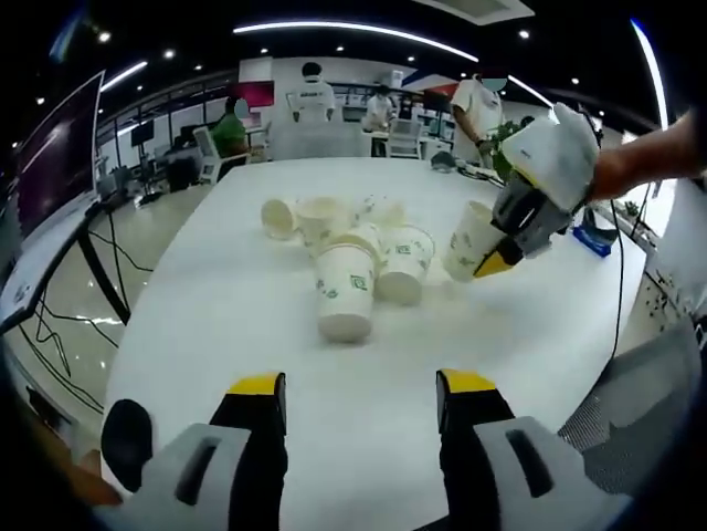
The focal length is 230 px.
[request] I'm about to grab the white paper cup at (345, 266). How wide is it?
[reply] ~5.3 centimetres
